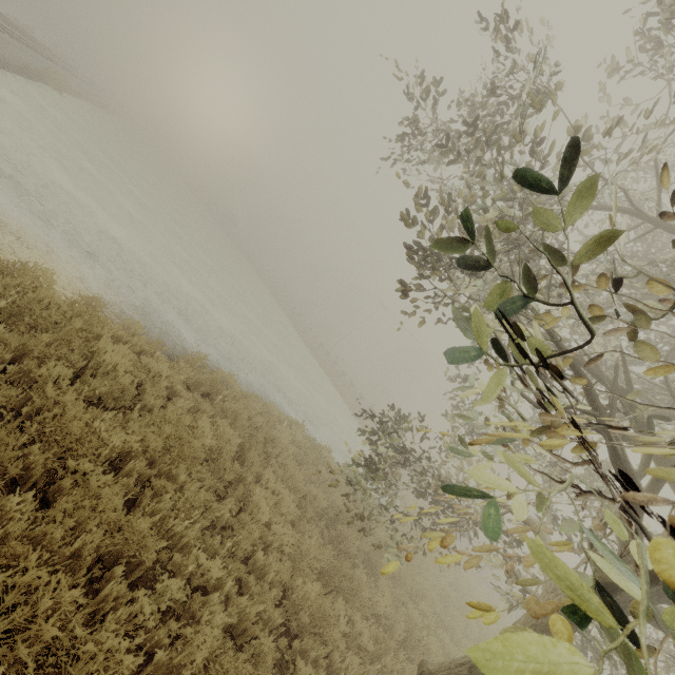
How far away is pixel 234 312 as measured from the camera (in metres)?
19.6

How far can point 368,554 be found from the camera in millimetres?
8672

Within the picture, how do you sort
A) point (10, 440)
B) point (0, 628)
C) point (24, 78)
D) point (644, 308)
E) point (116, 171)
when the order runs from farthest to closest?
point (116, 171)
point (24, 78)
point (10, 440)
point (0, 628)
point (644, 308)

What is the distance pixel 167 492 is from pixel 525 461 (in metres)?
4.86

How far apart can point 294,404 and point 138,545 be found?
11.4m

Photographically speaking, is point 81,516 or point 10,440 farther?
point 81,516

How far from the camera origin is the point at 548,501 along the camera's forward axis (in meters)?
1.29

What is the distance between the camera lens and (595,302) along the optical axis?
5488 mm

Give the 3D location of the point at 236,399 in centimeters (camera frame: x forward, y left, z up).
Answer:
(871, 260, -159)

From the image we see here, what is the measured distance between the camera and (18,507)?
3.04 meters

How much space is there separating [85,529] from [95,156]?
80.5ft

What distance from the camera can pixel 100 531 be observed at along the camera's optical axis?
3.37 metres

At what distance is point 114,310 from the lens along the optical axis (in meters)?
7.70

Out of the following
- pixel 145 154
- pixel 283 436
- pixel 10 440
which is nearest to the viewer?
pixel 10 440

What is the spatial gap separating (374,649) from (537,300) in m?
6.76

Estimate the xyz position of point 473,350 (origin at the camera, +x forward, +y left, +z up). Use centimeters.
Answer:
(117, -47, -5)

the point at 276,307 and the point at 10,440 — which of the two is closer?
the point at 10,440

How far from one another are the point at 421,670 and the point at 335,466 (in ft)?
23.8

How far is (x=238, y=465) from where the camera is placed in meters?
6.58

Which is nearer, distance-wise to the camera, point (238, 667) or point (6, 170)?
point (238, 667)

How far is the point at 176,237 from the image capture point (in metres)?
22.5
